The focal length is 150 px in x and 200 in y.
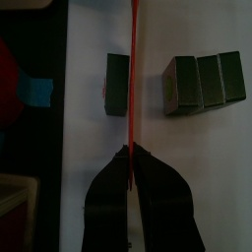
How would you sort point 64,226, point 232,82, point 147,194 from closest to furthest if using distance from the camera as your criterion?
point 147,194 < point 232,82 < point 64,226

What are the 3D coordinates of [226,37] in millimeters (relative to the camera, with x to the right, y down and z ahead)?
(108, -74, 161)

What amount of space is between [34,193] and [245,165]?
0.689 feet

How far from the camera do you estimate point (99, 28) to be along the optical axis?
0.504 ft

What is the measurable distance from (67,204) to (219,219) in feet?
0.493

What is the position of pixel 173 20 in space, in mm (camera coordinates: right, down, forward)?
(50, -85, 158)

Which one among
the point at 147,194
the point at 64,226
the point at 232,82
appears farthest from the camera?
the point at 64,226

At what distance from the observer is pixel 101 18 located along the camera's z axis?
15.4 centimetres

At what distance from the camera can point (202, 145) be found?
0.154 meters

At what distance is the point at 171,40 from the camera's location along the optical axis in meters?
0.157

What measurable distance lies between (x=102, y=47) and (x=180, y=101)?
0.087 m

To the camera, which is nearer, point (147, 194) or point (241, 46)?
point (147, 194)

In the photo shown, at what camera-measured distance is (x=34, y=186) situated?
13.9 cm

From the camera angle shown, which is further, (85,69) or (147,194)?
(85,69)

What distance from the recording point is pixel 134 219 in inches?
5.76

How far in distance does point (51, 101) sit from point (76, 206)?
8.0 centimetres

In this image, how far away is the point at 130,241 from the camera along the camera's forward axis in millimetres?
145

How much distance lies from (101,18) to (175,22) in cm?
7.8

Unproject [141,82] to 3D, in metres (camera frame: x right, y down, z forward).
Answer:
(0.015, -0.035, 0.153)

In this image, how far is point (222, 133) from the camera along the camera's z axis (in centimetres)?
15.6

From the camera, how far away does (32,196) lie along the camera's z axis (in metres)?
0.139

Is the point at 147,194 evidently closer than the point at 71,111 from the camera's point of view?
Yes

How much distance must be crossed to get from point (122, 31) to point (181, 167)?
0.120 meters
